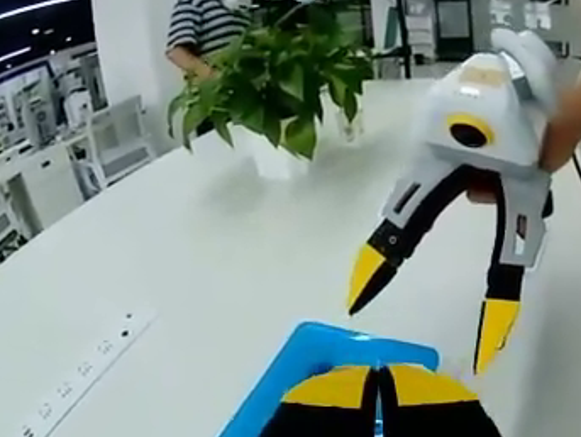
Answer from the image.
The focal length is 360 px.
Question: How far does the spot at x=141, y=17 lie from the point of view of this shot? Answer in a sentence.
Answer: The distance from the camera to the spot at x=141, y=17 is 254.6 cm.

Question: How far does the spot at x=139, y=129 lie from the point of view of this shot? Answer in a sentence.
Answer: The distance from the camera to the spot at x=139, y=129 is 246.1 cm.

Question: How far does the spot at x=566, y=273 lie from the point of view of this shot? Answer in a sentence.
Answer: The distance from the camera to the spot at x=566, y=273 is 32.2 cm.

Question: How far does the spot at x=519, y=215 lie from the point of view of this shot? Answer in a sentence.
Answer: The distance from the camera to the spot at x=519, y=215 is 18.9 cm.

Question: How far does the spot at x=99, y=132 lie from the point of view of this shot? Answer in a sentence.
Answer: The distance from the camera to the spot at x=99, y=132 is 222.8 cm.

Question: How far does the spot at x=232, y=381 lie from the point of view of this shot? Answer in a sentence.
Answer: The distance from the camera to the spot at x=232, y=381 is 32.2 cm.

